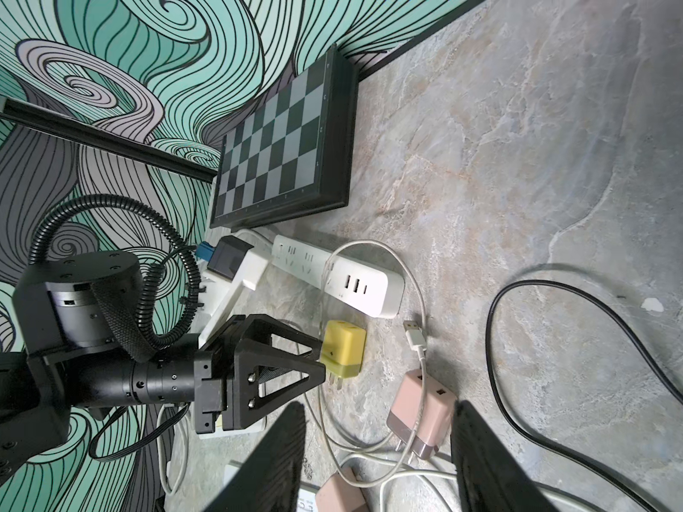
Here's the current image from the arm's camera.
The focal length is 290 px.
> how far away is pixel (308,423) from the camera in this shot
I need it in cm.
~34.7 cm.
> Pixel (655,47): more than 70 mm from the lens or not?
Yep.
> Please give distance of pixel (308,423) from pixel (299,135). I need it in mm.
~333 mm.
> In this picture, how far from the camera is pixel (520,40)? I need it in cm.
~21.3 cm.
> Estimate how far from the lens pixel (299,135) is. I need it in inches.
~15.0 in.
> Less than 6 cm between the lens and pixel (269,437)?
Nope.
